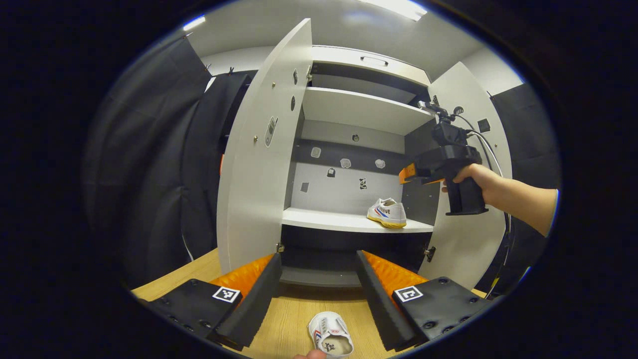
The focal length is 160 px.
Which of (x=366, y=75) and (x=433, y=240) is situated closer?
(x=433, y=240)

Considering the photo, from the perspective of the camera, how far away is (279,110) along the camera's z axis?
0.241m

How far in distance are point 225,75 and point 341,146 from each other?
1.131m

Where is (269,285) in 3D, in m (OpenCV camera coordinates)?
(-0.040, 0.096, 0.101)

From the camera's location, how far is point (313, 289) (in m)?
0.450

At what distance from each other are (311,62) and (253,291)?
2.179ft

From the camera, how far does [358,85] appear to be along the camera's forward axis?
0.566 meters

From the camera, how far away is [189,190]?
722mm

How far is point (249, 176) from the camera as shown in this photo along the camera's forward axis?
175mm

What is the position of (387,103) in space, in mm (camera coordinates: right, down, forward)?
(239, -308, 447)

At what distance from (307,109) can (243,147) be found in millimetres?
532

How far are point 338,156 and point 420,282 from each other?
64.3 cm

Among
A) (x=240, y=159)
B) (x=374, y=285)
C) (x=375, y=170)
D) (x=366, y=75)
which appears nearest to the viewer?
(x=374, y=285)

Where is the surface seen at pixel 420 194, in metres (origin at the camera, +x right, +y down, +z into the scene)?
(0.398, 0.053, 0.523)

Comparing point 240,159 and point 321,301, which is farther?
point 321,301

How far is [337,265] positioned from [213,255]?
2.089 ft

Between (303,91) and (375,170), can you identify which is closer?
(303,91)

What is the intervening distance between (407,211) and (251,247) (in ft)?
2.070

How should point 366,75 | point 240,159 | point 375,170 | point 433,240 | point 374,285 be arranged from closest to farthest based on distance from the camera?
1. point 374,285
2. point 240,159
3. point 433,240
4. point 366,75
5. point 375,170

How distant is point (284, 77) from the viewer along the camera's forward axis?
8.48 inches

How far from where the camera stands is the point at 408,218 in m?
0.580

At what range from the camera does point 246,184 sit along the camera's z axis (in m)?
0.170

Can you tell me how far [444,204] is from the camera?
36.6 cm
